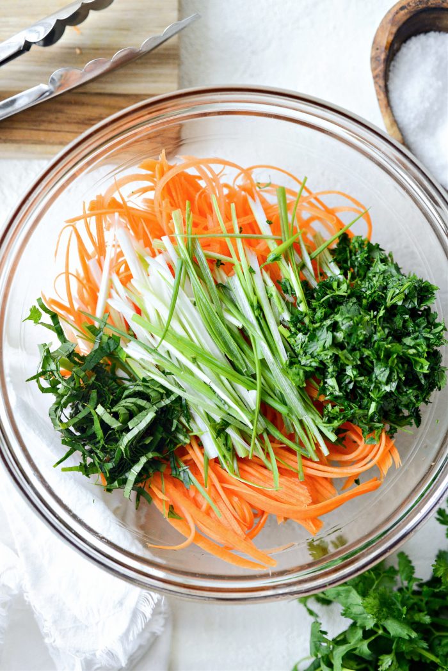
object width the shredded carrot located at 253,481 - 15 centimetres
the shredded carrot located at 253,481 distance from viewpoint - 42 centimetres
